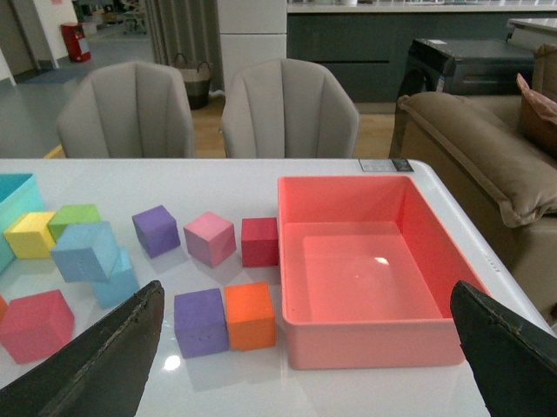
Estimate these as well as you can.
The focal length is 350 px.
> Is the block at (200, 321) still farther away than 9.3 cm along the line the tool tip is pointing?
yes
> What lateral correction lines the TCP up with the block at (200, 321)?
The off-center distance of the block at (200, 321) from the gripper centerline is 10.3 cm to the left.
